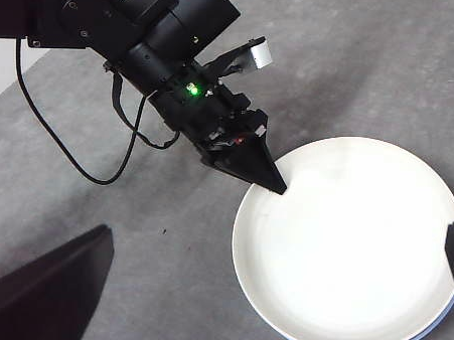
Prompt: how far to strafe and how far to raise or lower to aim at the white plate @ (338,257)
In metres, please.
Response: Right 0.055 m, then down 0.193 m

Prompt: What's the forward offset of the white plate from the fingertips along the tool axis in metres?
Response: 0.249 m

